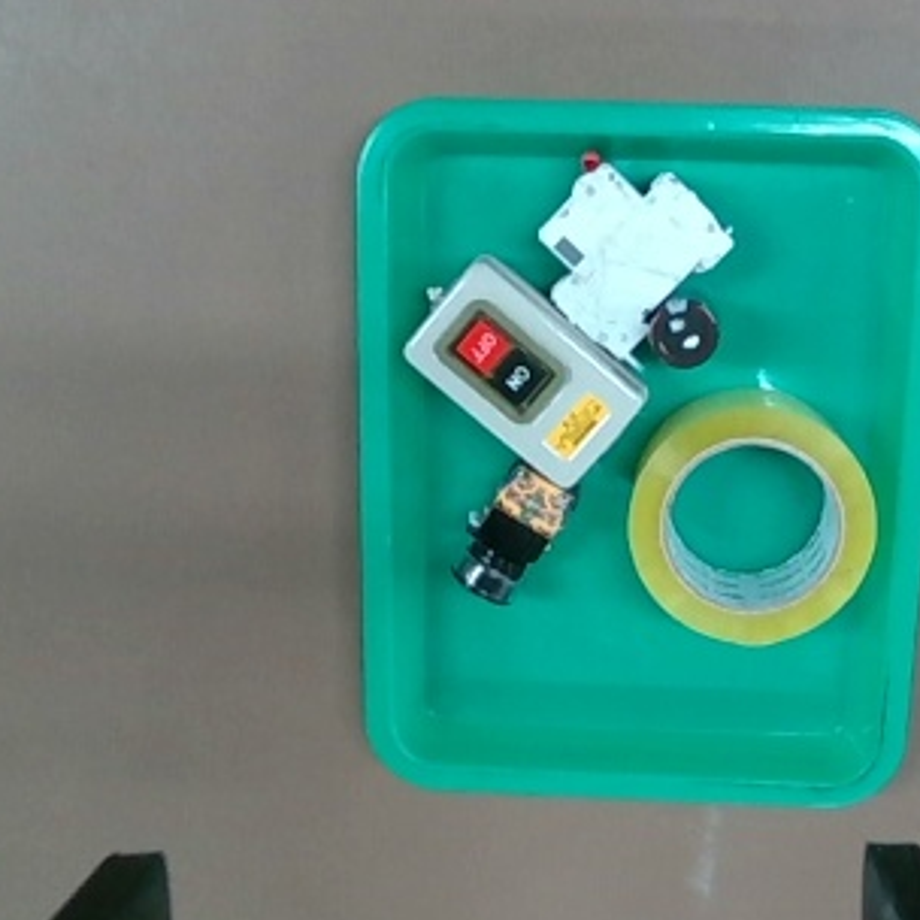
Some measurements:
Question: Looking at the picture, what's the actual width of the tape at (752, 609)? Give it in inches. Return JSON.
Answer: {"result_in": 4.3}

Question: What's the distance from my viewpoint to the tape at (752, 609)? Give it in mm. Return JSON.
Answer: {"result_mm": 536}

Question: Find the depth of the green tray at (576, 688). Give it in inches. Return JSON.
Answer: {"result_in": 23.5}

